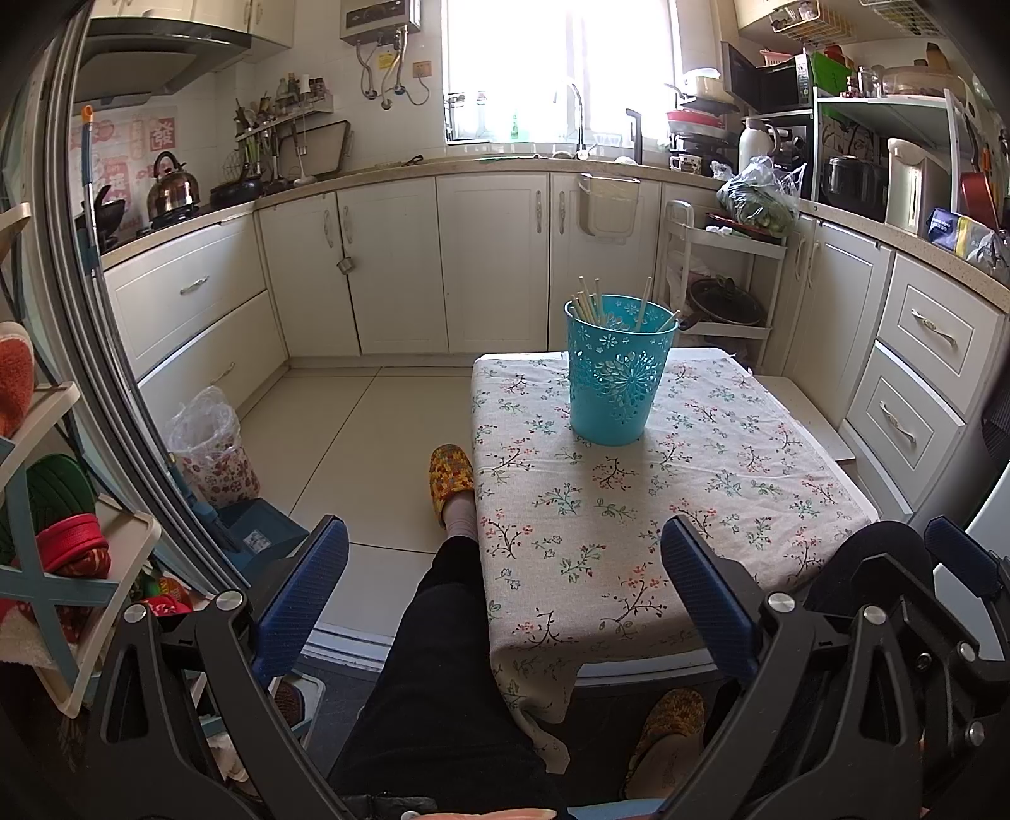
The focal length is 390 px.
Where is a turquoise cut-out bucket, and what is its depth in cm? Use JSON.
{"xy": [617, 373], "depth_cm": 41.3}
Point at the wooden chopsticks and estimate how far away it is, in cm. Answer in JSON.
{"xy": [591, 303], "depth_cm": 47.4}
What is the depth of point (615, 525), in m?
0.372
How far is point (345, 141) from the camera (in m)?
1.399
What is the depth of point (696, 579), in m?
0.089
